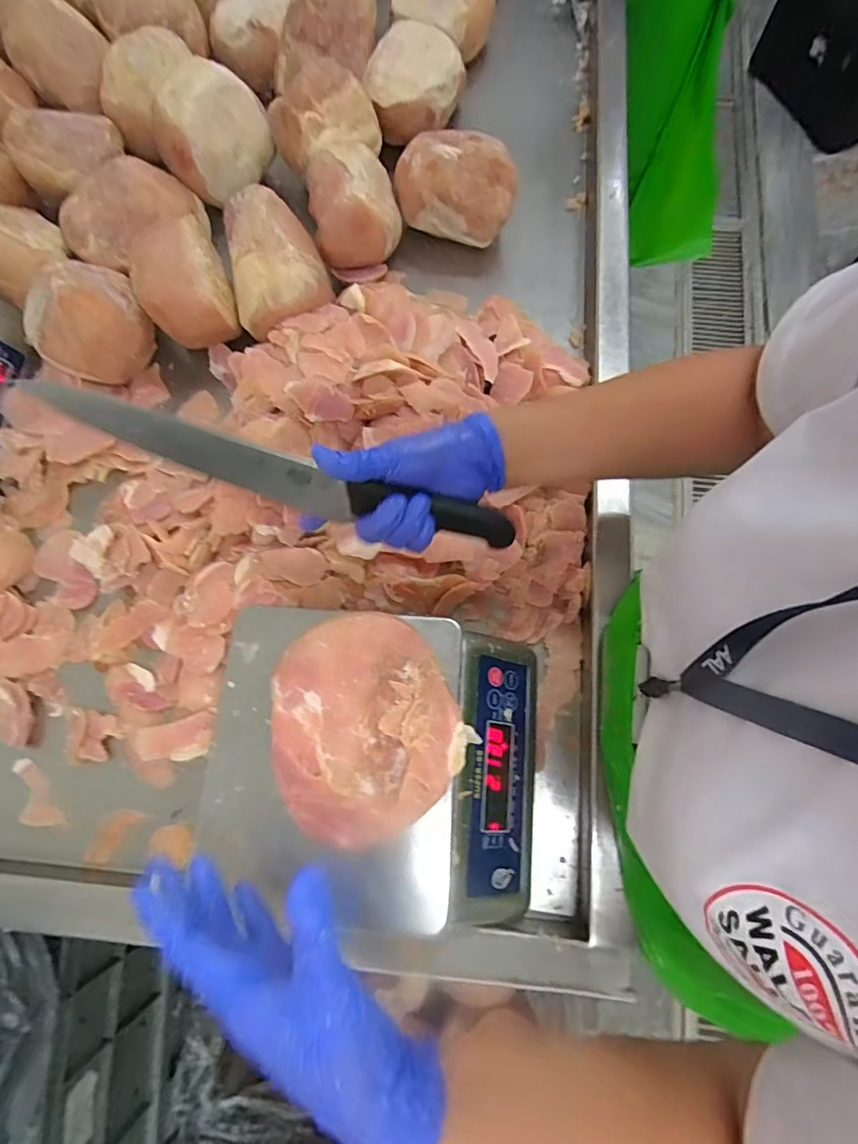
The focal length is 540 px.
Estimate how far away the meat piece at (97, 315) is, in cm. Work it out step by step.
Edge pixels: (22, 323), (152, 324)
True span across the view ≈ 13.9 cm
Span in pixels = √((152 − 22)² + (324 − 323)²) = 130 px
Distance = focal length × true span ÷ span in pixels = 540 × 13.9 ÷ 130 = 57.7 cm
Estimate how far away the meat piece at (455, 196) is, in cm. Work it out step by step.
Edge pixels: (393, 187), (516, 187)
True span across the view ≈ 14.4 cm
Span in pixels = 516 − 393 = 123 px
Distance = focal length × true span ÷ span in pixels = 540 × 14.4 ÷ 123 = 63.2 cm
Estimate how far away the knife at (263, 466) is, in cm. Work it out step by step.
Edge pixels: (16, 385), (514, 533)
True span across the view ≈ 39.1 cm
Span in pixels = √((514 − 16)² + (533 − 385)²) = 520 px
Distance = focal length × true span ÷ span in pixels = 540 × 39.1 ÷ 520 = 40.6 cm
